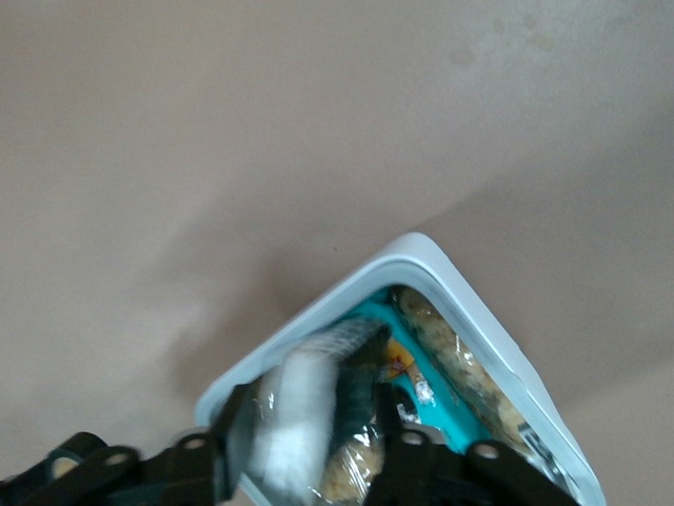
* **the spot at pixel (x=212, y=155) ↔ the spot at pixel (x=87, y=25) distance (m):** 0.141
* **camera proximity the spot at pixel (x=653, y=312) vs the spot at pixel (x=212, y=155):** spot at pixel (x=653, y=312)
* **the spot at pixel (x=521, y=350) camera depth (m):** 0.278
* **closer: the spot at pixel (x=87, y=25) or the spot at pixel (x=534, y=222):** spot at pixel (x=534, y=222)
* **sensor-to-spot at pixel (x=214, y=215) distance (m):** 0.316
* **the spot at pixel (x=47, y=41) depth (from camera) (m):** 0.323
